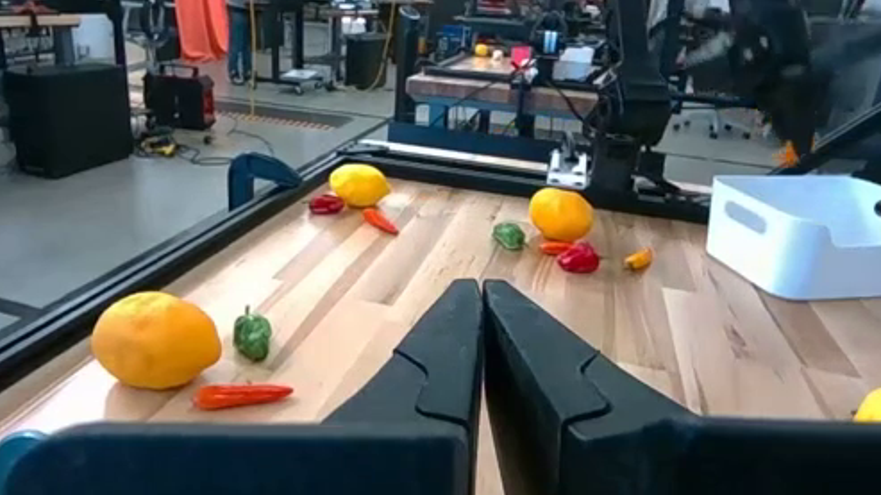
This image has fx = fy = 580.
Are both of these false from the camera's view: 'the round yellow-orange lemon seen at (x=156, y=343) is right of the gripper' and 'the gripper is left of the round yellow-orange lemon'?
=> Yes
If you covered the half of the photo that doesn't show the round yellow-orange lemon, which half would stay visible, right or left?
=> Left
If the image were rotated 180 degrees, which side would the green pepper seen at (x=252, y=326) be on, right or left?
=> Right
